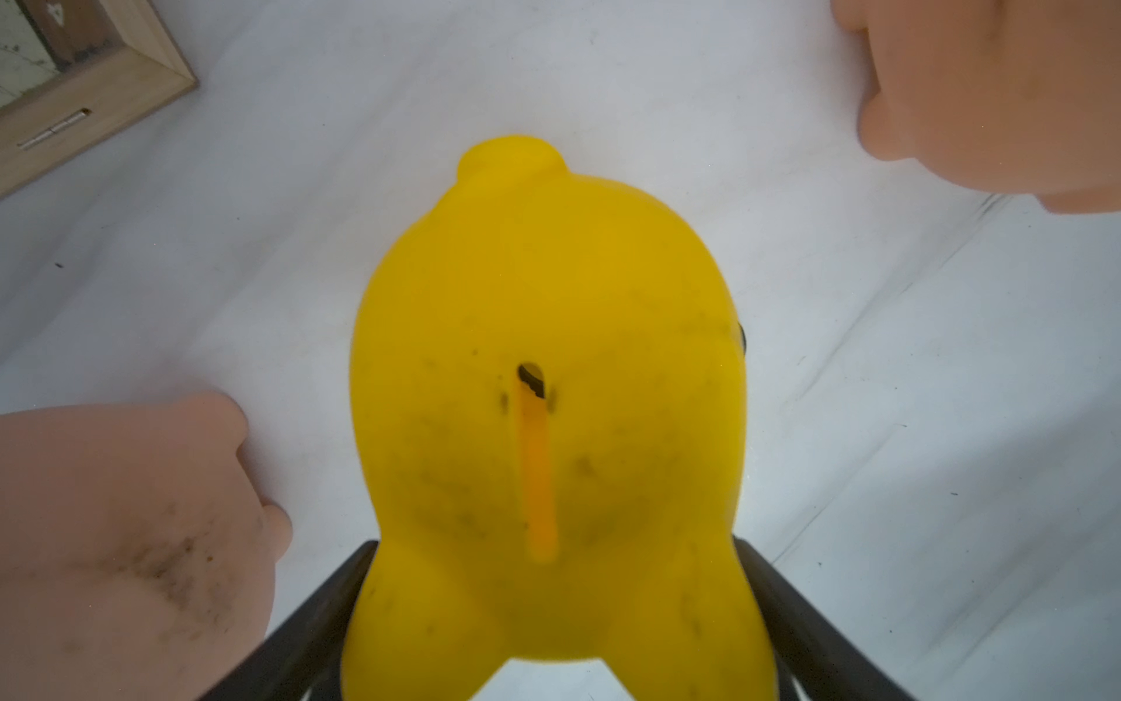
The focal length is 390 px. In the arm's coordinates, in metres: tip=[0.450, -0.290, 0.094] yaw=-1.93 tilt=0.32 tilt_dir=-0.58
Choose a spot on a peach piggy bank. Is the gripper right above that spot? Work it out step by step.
Peach piggy bank: pixel (142, 538)
Going straight down, the gripper lands at: (556, 564)
Offset right in the image ≈ -0.113 m
Offset up in the image ≈ -0.001 m
Image right, in the arm's axes = (cos(yaw), sin(yaw)) = (cos(-1.93), sin(-1.93)) = (-0.352, -0.936)
Image up, in the arm's axes = (-sin(yaw), cos(yaw)) = (0.936, -0.352)
Move = offset right × image right + offset up × image up = -0.113 × (-0.352, -0.936) + (-0.001) × (0.936, -0.352) = (0.039, 0.106) m
Goal = tip + move = (0.450, -0.290) + (0.039, 0.106) = (0.489, -0.184) m
Length of the move = √(0.039² + 0.106²) = 0.113 m
Lined up (within 0.02 m)? 0.113 ≥ 0.02, so no
